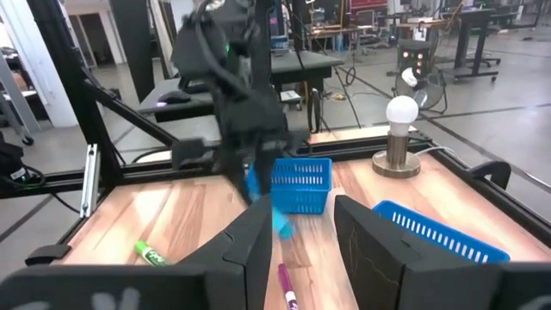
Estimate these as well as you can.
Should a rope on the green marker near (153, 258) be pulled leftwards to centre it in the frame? no
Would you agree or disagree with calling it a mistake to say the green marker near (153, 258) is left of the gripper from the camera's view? disagree
